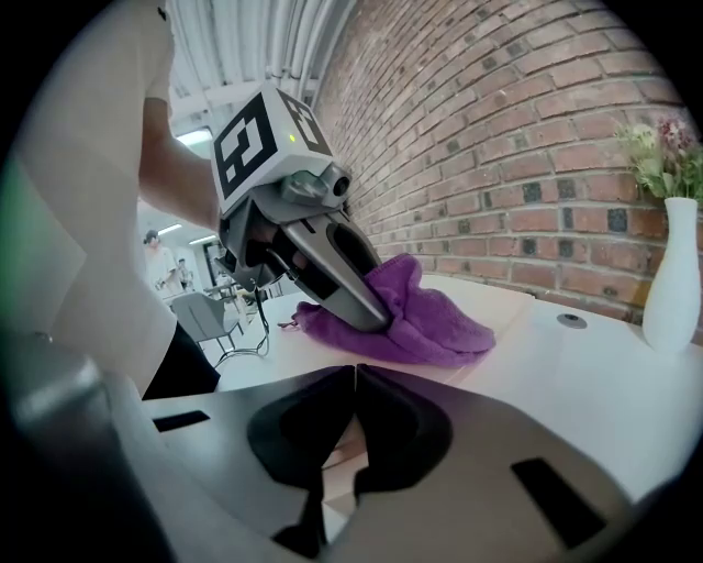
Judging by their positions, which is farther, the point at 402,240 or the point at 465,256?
the point at 402,240

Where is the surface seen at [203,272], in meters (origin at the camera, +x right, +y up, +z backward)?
(-4.019, 0.267, -3.654)

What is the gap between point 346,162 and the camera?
1.007 m

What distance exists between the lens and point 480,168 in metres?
0.318

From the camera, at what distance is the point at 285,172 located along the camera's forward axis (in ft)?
0.335

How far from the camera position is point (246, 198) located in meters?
0.099

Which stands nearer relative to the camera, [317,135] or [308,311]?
[317,135]

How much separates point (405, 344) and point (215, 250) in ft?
17.149

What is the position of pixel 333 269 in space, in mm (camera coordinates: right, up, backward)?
(-13, 9, -118)

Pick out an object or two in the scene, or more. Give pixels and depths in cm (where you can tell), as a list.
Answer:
- cloth (423, 324): 12.6 cm
- board (484, 302)

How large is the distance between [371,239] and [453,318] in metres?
0.881

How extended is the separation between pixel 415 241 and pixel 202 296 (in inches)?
57.05

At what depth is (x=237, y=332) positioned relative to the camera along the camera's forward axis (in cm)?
193.5

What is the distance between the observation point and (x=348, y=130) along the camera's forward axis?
86.1 centimetres

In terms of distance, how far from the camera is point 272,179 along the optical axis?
102 millimetres

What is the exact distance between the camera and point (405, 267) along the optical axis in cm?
14.2

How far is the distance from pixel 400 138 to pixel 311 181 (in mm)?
680
